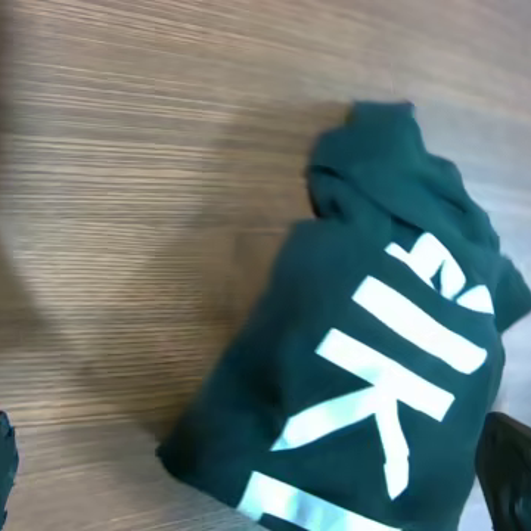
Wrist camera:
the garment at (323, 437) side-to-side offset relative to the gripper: Right: 3 cm.
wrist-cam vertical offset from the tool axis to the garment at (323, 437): Down: 9 cm.
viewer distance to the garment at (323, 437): 21 cm.
